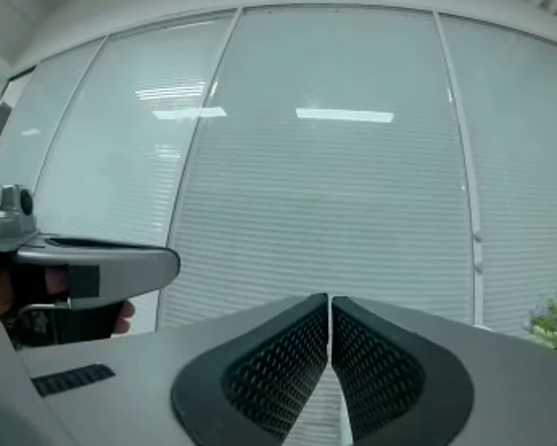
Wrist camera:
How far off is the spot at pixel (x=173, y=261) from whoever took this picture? It's 17.6 centimetres away.
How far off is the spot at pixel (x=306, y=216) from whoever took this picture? It's 79.7 centimetres away.
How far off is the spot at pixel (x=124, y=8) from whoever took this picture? It's 133.7 centimetres away.
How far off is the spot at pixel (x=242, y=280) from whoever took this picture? It's 81.2 centimetres away.
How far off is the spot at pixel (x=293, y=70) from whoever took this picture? It's 90.6 centimetres away.
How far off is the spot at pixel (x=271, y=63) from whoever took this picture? It's 93.8 centimetres away.
